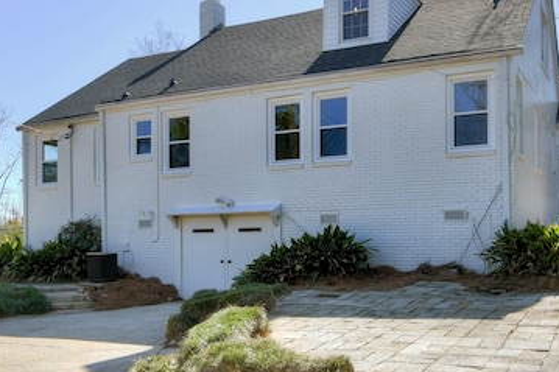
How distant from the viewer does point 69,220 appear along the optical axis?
56.0 feet

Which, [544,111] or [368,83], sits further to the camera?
[544,111]

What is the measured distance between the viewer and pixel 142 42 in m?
31.3

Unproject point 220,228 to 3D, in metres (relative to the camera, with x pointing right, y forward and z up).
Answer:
(-1.46, 14.02, -1.06)

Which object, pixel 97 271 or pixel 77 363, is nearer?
pixel 77 363

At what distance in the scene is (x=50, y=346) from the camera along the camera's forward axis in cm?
762

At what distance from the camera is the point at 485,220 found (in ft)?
35.7

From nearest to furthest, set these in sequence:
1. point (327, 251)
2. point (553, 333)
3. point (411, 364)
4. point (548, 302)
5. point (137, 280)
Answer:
point (411, 364), point (553, 333), point (548, 302), point (327, 251), point (137, 280)

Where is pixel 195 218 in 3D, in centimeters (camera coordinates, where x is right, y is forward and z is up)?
(-212, 1435, -85)

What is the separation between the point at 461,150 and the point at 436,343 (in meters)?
6.75

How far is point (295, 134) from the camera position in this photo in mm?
13280

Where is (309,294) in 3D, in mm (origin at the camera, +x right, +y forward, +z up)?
(494, 9269, -1819)

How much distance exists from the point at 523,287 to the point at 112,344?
6.60m

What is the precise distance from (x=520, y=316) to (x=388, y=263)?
16.5 feet

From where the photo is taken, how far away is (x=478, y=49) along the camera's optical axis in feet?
36.7

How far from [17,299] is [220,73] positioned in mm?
7234

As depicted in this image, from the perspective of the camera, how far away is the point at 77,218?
16.9 metres

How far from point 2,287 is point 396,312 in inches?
375

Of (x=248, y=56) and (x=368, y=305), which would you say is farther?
(x=248, y=56)

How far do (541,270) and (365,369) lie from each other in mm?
6399

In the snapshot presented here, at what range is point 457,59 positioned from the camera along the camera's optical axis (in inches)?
447

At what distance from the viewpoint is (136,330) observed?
29.2ft

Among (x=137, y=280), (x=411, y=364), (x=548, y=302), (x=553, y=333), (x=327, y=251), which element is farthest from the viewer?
(x=137, y=280)
